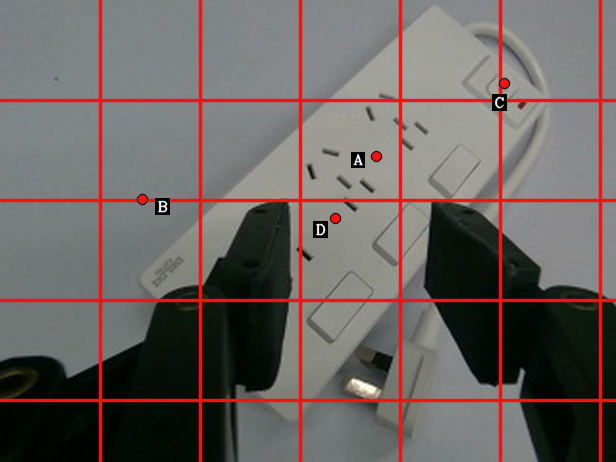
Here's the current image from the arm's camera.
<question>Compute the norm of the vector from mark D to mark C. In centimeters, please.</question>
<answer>12.1</answer>
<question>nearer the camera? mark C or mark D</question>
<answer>mark D</answer>
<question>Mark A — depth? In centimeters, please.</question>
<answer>19.7</answer>
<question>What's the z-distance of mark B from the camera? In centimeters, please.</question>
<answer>20.2</answer>
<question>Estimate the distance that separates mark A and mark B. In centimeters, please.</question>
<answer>11.2</answer>
